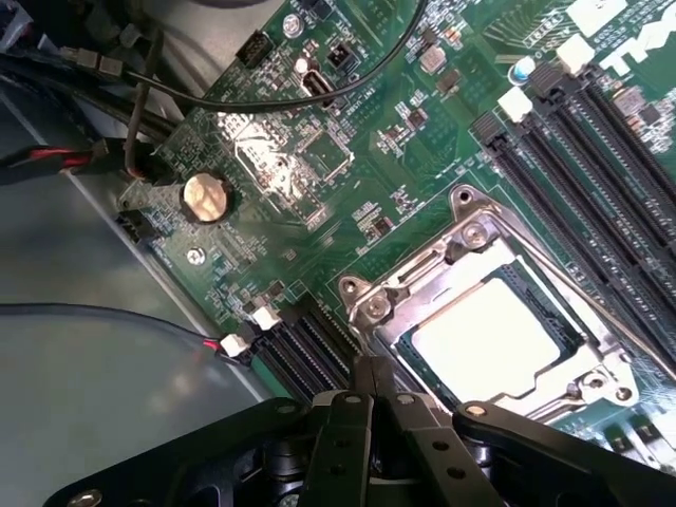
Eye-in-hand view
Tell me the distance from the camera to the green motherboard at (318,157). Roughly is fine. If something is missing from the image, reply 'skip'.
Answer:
From the viewpoint of this photo, the green motherboard at (318,157) is 16 cm away.
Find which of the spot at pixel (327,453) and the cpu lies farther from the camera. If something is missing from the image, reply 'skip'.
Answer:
Out of the spot at pixel (327,453) and the cpu, the one further from the camera is the cpu.
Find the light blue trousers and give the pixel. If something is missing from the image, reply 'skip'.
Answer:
skip
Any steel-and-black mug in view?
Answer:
no
